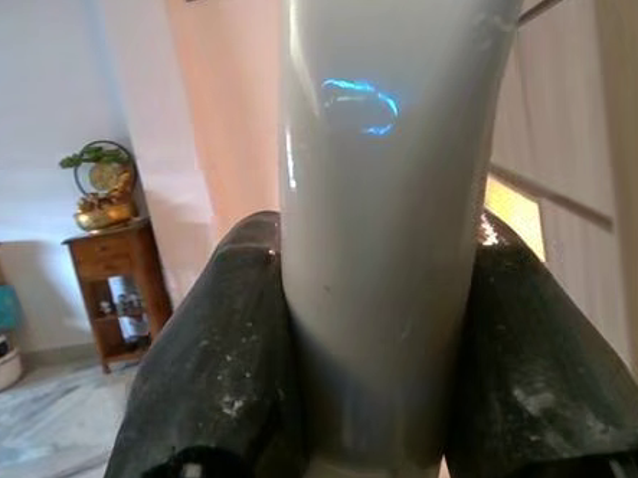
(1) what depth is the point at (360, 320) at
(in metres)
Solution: Close to 0.061 metres.
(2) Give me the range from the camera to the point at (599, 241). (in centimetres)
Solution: Close to 93.5 centimetres.
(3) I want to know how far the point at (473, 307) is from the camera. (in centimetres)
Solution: Somewhere near 6.4 centimetres.
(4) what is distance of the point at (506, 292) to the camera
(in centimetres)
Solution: I'd estimate 6.2 centimetres.
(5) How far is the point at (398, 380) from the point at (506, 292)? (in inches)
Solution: The distance is about 0.6 inches.
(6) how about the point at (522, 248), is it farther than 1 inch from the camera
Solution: yes
